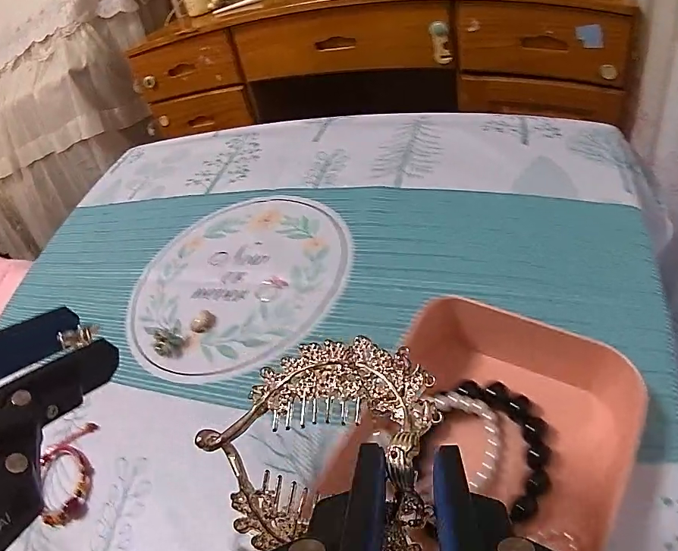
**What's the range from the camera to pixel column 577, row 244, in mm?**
325 mm.

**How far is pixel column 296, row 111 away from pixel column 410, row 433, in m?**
1.045 m.

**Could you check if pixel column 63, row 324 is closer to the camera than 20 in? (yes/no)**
Yes.

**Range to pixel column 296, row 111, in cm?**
106.2 cm.

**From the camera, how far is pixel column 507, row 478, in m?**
0.216 m.

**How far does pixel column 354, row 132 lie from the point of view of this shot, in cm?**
50.9 cm.

